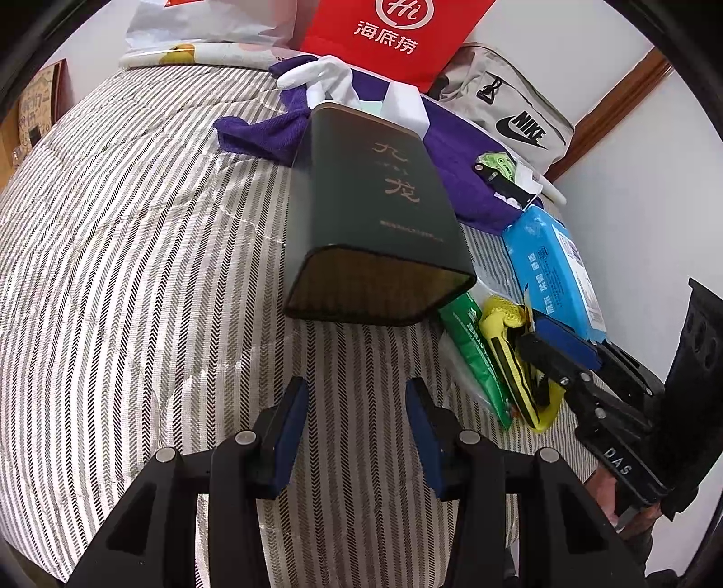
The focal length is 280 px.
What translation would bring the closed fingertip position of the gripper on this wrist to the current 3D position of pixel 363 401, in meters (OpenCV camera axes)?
(0.003, 0.011, 0.008)

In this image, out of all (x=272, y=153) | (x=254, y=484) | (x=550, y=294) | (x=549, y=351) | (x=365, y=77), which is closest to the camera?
(x=254, y=484)

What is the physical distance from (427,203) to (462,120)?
33.9 cm

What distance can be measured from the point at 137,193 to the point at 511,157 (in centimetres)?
49.0

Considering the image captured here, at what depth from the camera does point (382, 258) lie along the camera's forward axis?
0.098 meters

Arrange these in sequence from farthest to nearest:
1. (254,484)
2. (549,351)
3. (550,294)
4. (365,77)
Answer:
(365,77), (550,294), (549,351), (254,484)

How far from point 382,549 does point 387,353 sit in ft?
0.369

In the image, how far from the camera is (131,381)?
93 mm

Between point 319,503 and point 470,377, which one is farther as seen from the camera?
point 470,377

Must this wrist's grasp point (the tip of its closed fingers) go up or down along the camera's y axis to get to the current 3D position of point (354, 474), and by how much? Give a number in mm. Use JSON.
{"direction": "down", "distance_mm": 44}

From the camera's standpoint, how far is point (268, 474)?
0.065 m

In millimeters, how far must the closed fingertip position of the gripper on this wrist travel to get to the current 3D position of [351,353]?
21

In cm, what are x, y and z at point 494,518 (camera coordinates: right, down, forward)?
(3.1, 4.6, 4.4)

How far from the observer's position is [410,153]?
0.139 metres

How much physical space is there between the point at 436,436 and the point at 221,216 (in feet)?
0.519

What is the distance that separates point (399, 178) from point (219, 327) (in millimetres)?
111

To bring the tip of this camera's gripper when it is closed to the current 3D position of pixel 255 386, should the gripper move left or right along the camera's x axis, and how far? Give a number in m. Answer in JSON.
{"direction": "left", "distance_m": 0.047}

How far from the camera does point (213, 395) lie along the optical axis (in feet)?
0.358

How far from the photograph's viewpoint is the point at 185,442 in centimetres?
9.5

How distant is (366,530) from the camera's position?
0.360 feet

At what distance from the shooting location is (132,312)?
104 mm

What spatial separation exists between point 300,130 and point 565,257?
25.2 centimetres

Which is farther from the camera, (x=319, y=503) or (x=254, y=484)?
(x=319, y=503)

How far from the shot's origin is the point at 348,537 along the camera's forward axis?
0.105m

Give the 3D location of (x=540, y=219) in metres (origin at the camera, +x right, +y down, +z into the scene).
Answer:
(0.182, -0.093, 0.221)

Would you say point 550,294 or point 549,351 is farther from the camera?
point 550,294

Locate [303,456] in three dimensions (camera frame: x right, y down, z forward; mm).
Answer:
(-25, 66, 115)
